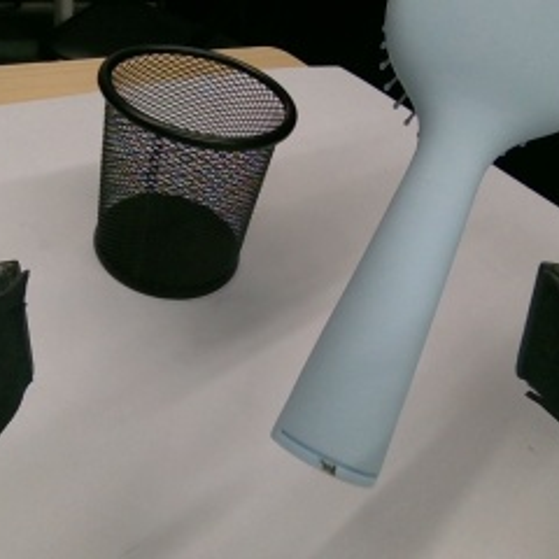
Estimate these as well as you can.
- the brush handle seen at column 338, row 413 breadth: 2.4 cm
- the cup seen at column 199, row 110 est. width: 7.6 cm
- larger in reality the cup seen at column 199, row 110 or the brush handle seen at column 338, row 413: the cup
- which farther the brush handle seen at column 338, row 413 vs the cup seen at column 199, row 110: the cup
